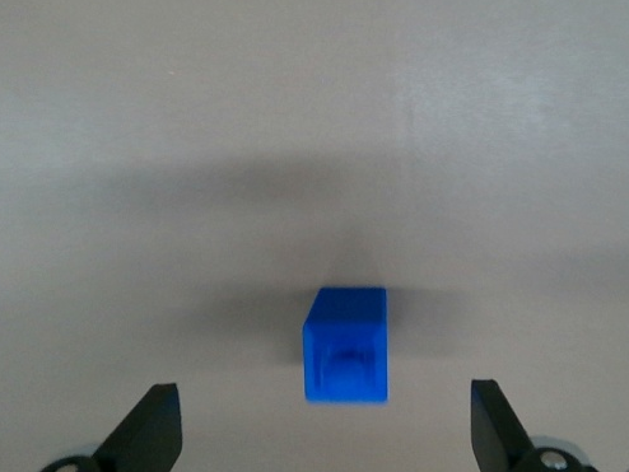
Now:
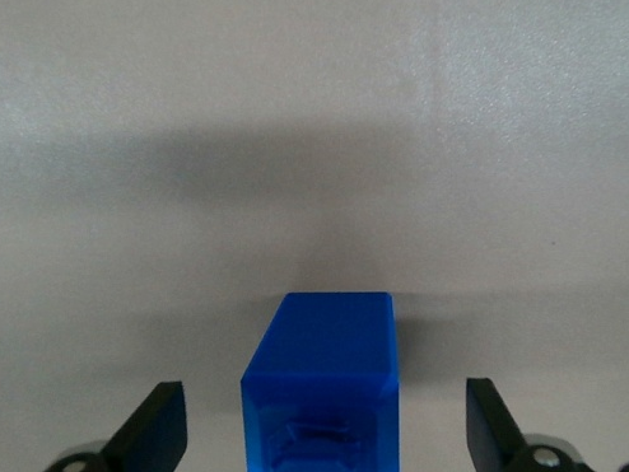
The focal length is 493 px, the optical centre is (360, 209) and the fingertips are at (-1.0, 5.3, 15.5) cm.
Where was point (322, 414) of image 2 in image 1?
[346, 348]
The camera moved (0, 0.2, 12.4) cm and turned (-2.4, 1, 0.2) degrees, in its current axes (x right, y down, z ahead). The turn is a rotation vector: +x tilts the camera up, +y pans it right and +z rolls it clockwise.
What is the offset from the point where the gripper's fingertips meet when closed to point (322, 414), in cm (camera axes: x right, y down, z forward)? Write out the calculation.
Match in image 1: (346, 348)
Lens distortion: small
Without the rotation = (346, 348) rotated by (2.4, -1, -0.2) degrees = (338, 326)
Disparity in y = 326 − 414 = -88 px
Pixels from centre = 326 − 209 = 117 px
Depth = (focal length × move down − pixels from centre × move ahead) ÷ disparity = (493 × 0.2 − 117 × 12.4) ÷ (-88) = (98.6 − 1450.8) ÷ (-88) = -1352.2 ÷ (-88) = 15.4 cm
Right of the camera = (x − centre x) × depth ÷ focal length = (322 − 360) × 15.4 ÷ 493 = -1.2 cm
Down from the camera = (y − centre y) × depth ÷ focal length = (414 − 209) × 15.4 ÷ 493 = 6.4 cm
Offset = (right, down, depth) − fingertips = (-1.2, 6.4, 15.4) − (-1.0, 5.3, 15.5) = (-0.2, 1.1, -0.1) cm
If I closed now, would that point be between the fingertips? maybe
